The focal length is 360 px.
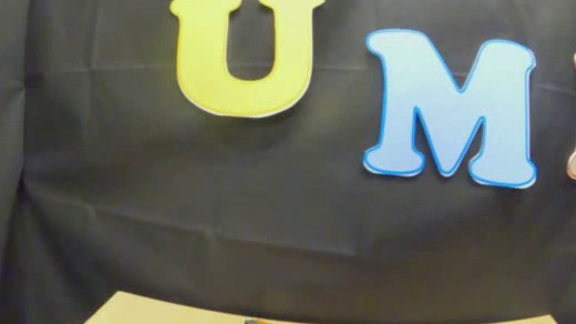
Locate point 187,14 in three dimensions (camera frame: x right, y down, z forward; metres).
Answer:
(-0.228, -0.428, 0.799)

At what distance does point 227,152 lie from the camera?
779mm

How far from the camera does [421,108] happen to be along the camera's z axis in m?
0.708

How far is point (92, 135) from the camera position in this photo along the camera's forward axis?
0.848m

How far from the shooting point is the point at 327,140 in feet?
2.448

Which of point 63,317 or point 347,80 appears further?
point 63,317

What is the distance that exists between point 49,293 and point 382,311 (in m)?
1.018

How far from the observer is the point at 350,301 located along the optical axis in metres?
0.755

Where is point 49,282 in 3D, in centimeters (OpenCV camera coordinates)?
(-74.1, 46.3, 88.3)

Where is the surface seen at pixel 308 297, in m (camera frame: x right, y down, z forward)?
(0.068, 0.349, 0.766)

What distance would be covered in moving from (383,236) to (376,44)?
1.493 feet

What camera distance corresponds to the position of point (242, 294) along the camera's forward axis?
2.590ft

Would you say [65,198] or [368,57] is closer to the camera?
[368,57]

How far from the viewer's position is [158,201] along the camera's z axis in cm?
80.9

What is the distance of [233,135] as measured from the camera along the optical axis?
2.545ft

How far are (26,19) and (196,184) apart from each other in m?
0.920

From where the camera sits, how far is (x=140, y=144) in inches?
32.28

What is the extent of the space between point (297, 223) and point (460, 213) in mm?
377

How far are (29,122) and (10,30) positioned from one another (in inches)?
14.99

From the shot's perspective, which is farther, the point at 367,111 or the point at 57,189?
the point at 57,189

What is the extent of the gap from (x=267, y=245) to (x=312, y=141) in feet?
0.909
